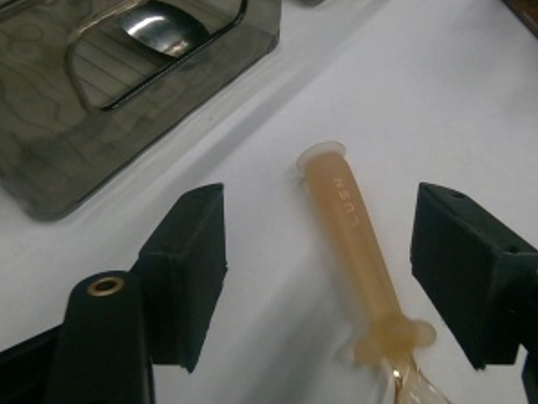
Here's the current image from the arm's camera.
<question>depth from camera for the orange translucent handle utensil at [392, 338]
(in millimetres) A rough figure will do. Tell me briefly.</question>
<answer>Depth: 124 mm.</answer>
